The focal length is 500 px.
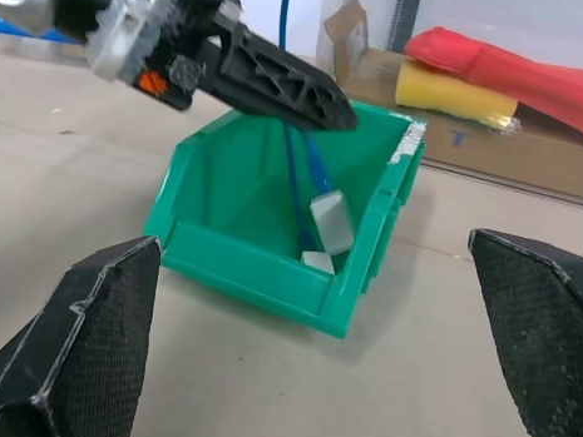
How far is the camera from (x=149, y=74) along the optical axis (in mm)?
206

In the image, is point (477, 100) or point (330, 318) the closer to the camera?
point (330, 318)

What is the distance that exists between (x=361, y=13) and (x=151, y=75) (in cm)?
28.3

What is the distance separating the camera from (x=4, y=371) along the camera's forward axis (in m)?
0.059

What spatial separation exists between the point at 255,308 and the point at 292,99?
106 millimetres

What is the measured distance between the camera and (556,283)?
0.247 ft

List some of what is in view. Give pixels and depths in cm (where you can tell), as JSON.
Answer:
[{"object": "bin", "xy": [252, 263], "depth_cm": 23.3}, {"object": "blue cable", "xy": [285, 13]}]

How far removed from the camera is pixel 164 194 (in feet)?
0.751

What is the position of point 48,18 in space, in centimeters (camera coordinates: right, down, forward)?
(-9.9, -8.1, 19.2)

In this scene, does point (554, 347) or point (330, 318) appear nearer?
point (554, 347)

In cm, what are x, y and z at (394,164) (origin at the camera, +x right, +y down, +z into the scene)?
(5.1, -2.7, 25.0)

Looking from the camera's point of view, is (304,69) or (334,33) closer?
(304,69)

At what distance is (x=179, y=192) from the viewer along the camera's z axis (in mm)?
231

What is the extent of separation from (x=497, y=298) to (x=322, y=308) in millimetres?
136

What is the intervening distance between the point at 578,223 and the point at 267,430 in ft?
0.953

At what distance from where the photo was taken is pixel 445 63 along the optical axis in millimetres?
421

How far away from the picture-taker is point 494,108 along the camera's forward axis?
1.352ft

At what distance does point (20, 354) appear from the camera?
6.1cm
